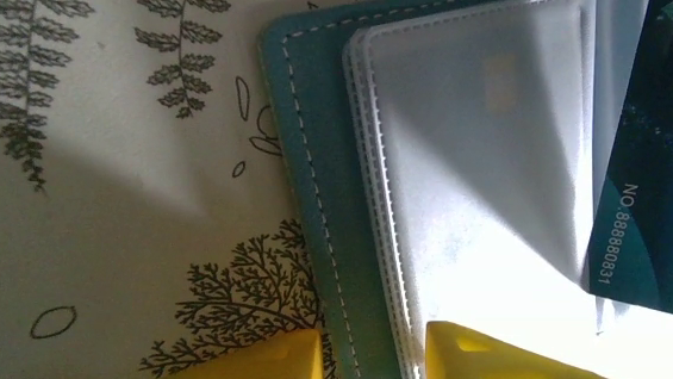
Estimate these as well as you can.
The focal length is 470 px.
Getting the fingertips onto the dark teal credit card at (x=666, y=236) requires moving 6 cm to the right, 2 cm up and 2 cm forward.
